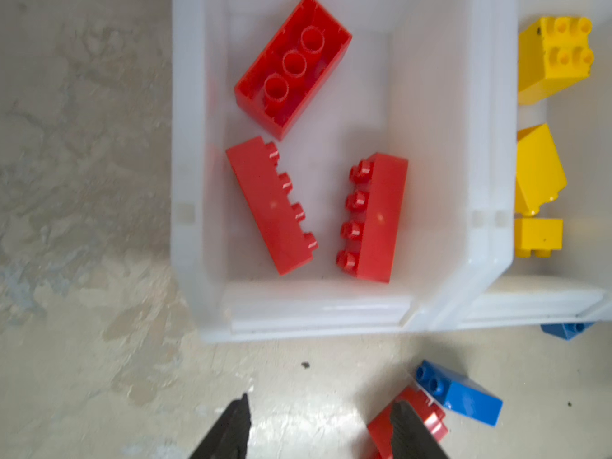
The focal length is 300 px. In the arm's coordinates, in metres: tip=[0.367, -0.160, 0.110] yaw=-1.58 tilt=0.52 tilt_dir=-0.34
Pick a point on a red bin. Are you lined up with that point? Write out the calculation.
Red bin: pixel (184, 171)
Where the gripper would land: (292, 339)
Offset right in the picture ≈ -0.044 m
Offset up in the picture ≈ 0.075 m
Picture right, in the arm's axes = (cos(yaw), sin(yaw)) = (cos(-1.58), sin(-1.58)) = (-0.009, -1.000)
Picture up, in the arm's axes = (-sin(yaw), cos(yaw)) = (1.000, -0.009)
Move = offset right × picture right + offset up × picture up = -0.044 × (-0.009, -1.000) + 0.075 × (1.000, -0.009) = (0.075, 0.043) m
New position = tip + move = (0.367, -0.160) + (0.075, 0.043) = (0.442, -0.117) m
Length of the move = √(0.075² + 0.043²) = 0.086 m
Lined up (within 0.02 m)? 0.086 ≥ 0.02, so no
